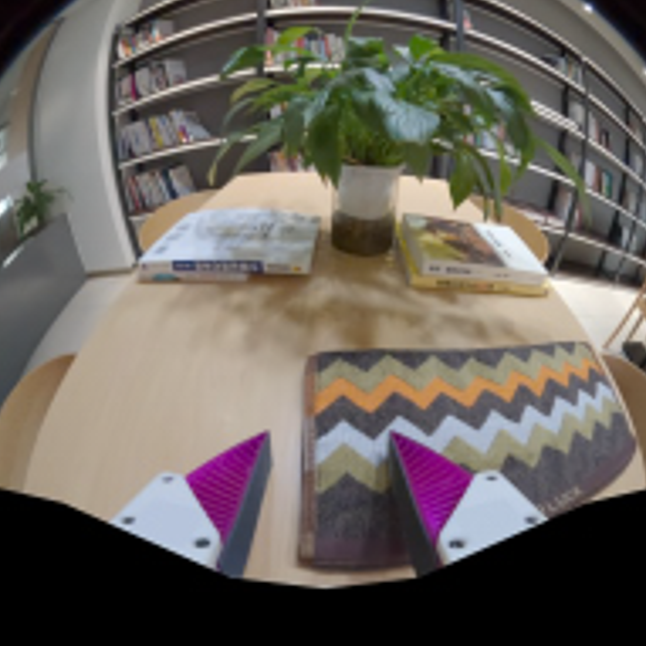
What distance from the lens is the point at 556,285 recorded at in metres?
1.695

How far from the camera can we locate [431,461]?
0.121 m

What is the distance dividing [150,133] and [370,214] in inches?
74.36

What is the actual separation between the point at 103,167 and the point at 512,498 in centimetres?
220.4

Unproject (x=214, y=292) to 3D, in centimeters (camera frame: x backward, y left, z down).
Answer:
(-35.1, 13.5, -3.8)

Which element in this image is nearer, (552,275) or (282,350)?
(282,350)

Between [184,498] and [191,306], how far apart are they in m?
0.283

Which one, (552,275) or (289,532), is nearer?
(289,532)

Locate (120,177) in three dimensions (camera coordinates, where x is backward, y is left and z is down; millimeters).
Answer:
(-1459, 1383, -983)

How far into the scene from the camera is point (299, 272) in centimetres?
35.1

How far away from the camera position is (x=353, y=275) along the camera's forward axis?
37.4 cm

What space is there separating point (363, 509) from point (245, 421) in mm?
116

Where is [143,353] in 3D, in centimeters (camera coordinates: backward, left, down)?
(-27.5, 19.2, 3.3)

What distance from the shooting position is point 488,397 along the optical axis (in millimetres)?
217

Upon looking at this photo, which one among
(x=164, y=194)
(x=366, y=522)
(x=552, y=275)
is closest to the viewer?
(x=366, y=522)

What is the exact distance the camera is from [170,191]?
167.9cm

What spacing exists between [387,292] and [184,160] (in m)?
2.009

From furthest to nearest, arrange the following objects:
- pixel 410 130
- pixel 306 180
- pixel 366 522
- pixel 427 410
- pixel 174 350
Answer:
pixel 306 180 > pixel 174 350 > pixel 427 410 > pixel 410 130 > pixel 366 522

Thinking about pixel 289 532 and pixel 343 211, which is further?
pixel 343 211

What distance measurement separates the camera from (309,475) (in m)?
0.176

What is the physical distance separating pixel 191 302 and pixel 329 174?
22.0 centimetres

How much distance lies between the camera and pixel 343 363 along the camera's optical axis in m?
0.248

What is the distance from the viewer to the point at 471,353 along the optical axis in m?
0.255
